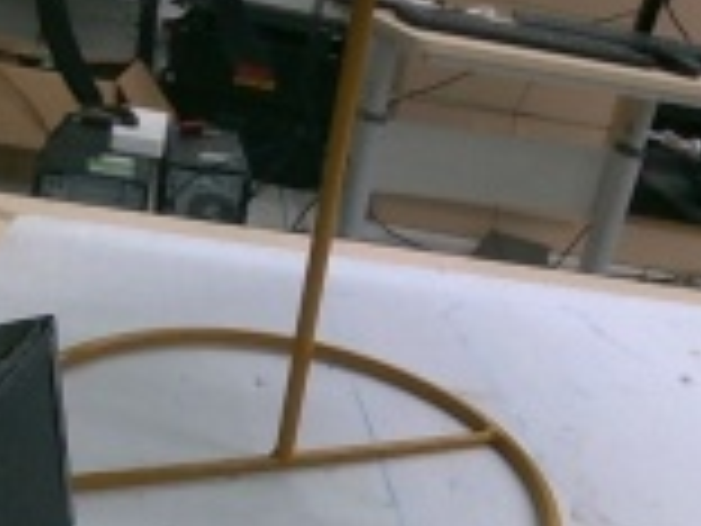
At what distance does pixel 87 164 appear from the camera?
1.58m

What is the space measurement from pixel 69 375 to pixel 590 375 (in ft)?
0.65

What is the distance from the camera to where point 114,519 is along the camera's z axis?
239 millimetres

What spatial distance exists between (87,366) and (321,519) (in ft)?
0.34

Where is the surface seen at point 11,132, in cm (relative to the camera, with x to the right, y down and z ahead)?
(-88.7, -33.6, 256.4)

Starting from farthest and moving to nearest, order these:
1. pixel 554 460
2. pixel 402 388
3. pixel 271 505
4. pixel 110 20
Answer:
pixel 110 20 → pixel 402 388 → pixel 554 460 → pixel 271 505

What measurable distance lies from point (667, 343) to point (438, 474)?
0.610 ft

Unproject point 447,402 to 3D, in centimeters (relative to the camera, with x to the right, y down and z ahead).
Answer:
(3.2, 4.7, 32.8)

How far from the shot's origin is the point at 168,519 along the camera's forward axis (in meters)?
0.24

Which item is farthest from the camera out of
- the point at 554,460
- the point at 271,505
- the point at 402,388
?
the point at 402,388

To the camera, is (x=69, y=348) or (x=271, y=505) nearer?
(x=271, y=505)

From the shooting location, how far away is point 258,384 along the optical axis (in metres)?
0.32

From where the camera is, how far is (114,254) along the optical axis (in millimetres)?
409

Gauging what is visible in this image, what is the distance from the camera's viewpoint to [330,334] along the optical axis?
0.37 meters

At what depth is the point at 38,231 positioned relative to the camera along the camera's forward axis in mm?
418

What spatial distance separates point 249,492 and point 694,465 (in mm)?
158

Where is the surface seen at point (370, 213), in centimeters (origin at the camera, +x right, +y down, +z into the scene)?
(5.6, -14.0, 288.4)

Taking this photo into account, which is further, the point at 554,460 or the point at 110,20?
the point at 110,20

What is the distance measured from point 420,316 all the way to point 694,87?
1366mm

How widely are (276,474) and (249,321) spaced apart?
0.357ft

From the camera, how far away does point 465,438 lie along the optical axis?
308mm

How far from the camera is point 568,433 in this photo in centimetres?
33.2
